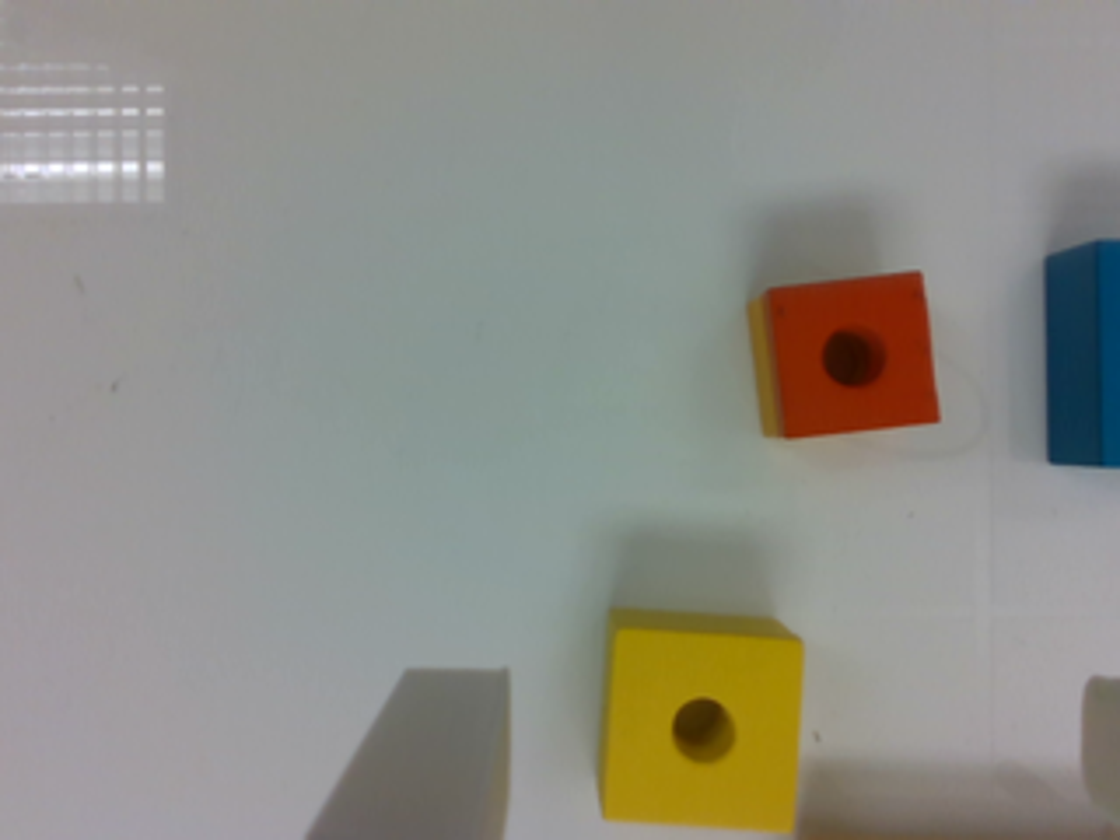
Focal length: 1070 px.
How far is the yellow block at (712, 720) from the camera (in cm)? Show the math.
Actual span ~ 4.9 cm
Endpoints: (608, 714), (796, 726)
Span in the image = sqrt((796 - 608)**2 + (726 - 714)**2) = 188 px
Depth = focal length * actual span / span in the image = 1070 * 4.9 / 188 = 27.9 cm
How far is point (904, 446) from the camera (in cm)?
30.8
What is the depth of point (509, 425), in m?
0.307
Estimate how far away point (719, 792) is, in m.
0.280
